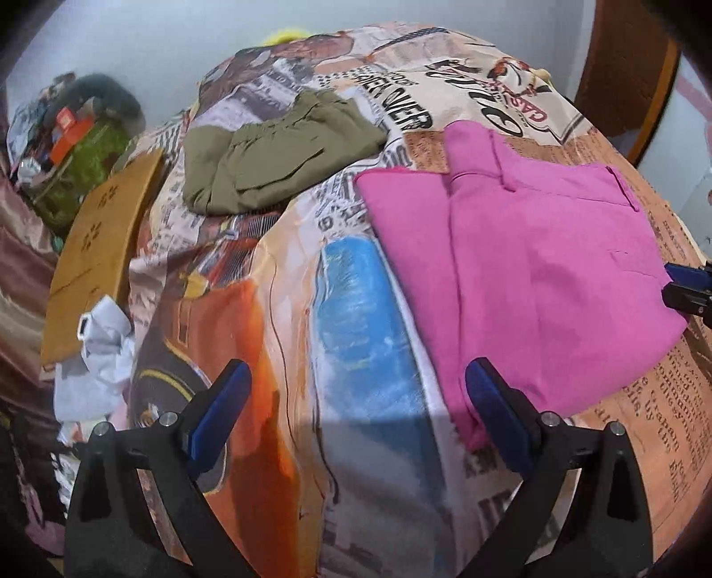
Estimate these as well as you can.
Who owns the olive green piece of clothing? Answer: I can't tell who owns it from a photo.
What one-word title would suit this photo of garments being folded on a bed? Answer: Laundry
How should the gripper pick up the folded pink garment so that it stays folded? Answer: Grip all its layers together and lift slowly, keeping it level.
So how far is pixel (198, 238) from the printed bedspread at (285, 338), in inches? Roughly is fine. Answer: 8 inches.
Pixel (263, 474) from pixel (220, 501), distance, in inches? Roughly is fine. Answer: 2 inches.
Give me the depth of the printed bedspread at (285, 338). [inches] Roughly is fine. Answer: 7 inches.
